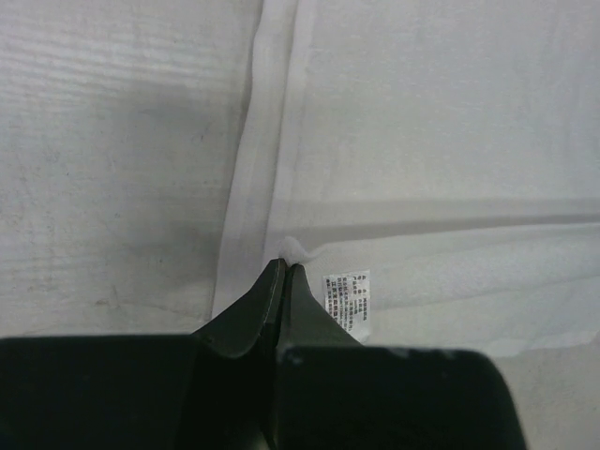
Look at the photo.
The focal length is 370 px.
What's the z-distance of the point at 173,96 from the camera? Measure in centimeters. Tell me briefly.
Around 15.3 cm.
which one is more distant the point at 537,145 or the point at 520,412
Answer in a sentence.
The point at 520,412 is the farther one.
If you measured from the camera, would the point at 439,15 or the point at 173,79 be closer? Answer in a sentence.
The point at 173,79 is closer.
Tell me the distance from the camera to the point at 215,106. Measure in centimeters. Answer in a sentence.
That's 16.0 cm.
